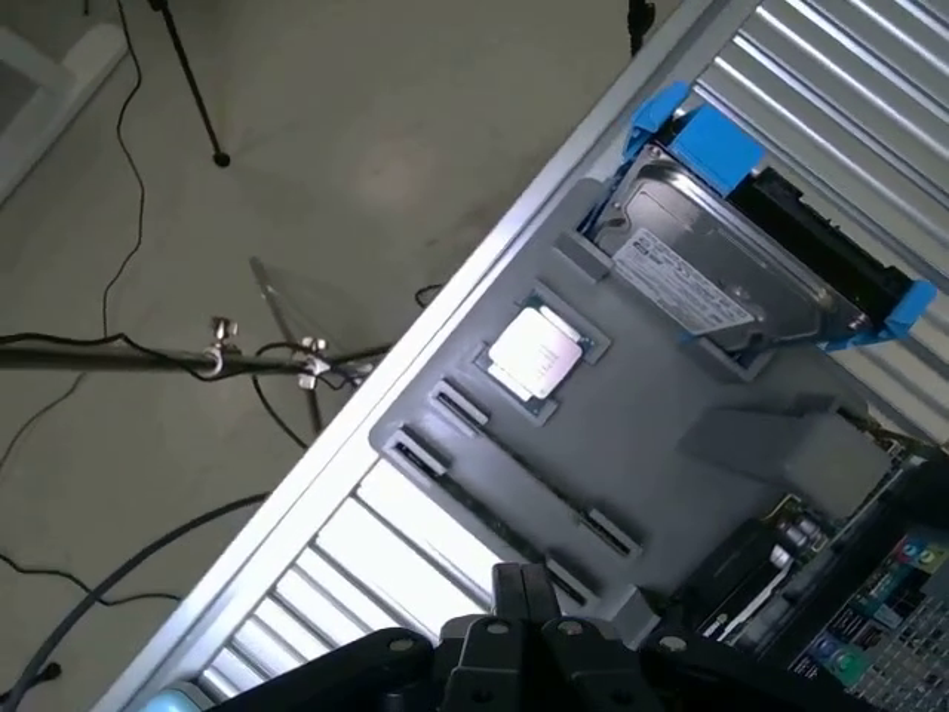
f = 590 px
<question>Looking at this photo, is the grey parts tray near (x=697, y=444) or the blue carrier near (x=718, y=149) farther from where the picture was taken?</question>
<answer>The grey parts tray lies farther out.</answer>
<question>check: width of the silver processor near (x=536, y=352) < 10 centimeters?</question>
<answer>yes</answer>
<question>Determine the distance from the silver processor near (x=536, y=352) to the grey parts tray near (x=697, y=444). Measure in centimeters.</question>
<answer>Looks like 10.1 centimeters.</answer>
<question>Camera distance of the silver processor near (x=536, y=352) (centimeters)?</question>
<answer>33.0 centimeters or so.</answer>
